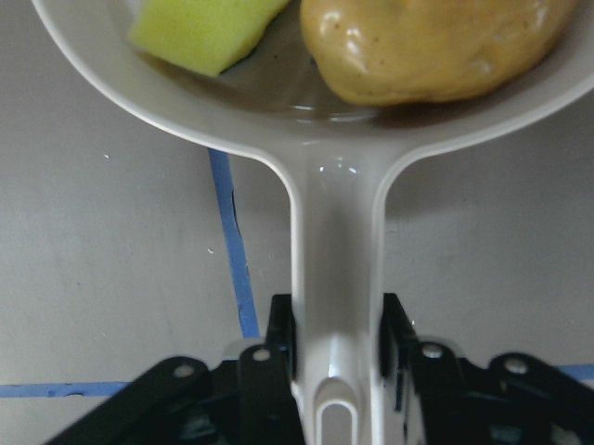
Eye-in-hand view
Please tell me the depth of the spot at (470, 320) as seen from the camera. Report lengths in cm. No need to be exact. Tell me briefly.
24 cm from the camera.
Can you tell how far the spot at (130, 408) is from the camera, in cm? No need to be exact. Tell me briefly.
Maybe 9 cm.
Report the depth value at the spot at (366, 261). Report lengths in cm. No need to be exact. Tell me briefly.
Looks like 14 cm.
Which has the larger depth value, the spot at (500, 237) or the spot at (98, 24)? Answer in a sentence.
The farther one is the spot at (500, 237).
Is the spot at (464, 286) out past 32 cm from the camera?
no
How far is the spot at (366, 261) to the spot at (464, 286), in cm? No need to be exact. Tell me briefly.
Around 12 cm, point to point.
